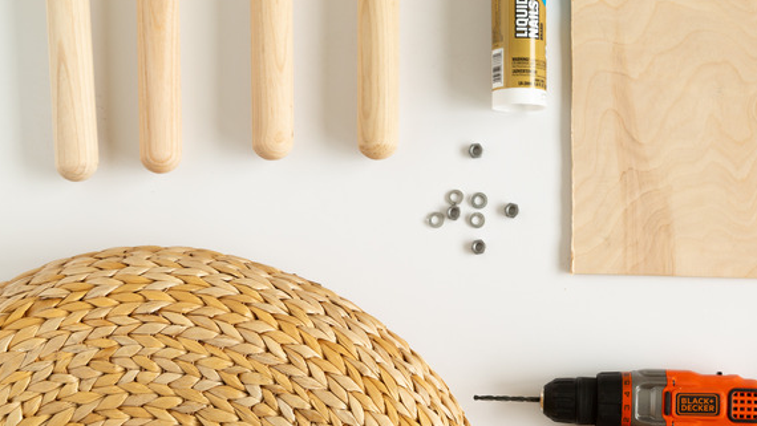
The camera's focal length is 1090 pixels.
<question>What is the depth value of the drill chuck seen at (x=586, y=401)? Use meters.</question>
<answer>0.853 m</answer>
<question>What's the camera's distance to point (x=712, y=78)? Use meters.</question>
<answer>0.892 m</answer>
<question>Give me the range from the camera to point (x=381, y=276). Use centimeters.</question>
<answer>88.5 cm</answer>
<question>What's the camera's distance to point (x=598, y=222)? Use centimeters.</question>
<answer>88.6 cm</answer>
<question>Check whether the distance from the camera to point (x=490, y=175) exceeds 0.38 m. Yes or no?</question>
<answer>yes</answer>
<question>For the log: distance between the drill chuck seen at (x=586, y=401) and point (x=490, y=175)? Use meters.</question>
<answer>0.200 m</answer>
